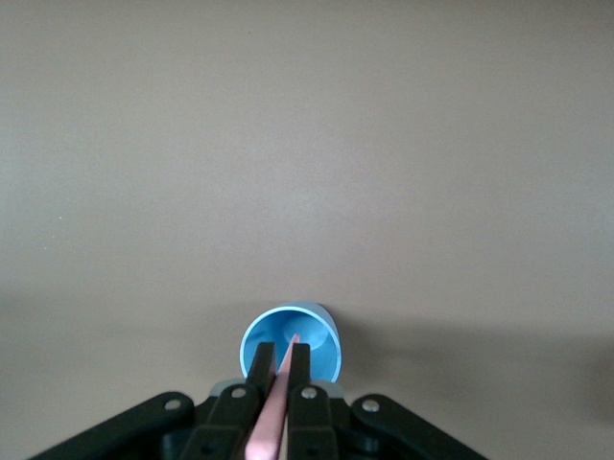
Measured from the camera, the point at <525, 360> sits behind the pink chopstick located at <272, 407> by 0.248 m.
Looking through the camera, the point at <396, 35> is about 0.393 m away.
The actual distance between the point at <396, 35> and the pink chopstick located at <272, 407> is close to 0.396 m.
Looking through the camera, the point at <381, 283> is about 0.385 m away.
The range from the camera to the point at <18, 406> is 0.423 m.
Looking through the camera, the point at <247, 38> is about 0.411 m away.
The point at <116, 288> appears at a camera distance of 0.416 m.
